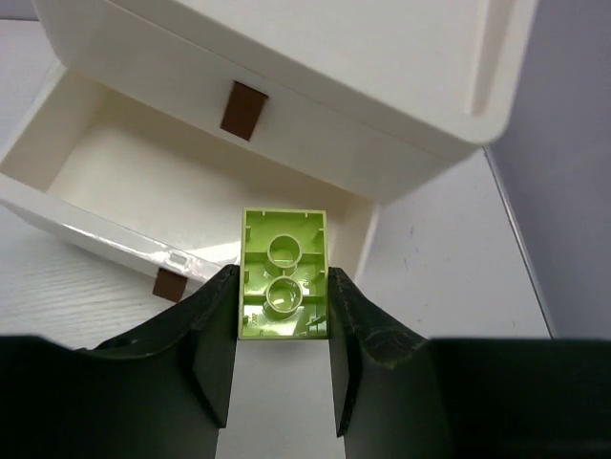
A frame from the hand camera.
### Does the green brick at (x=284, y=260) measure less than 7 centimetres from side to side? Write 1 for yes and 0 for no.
1

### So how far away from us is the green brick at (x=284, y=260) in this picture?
14.4 centimetres, roughly.

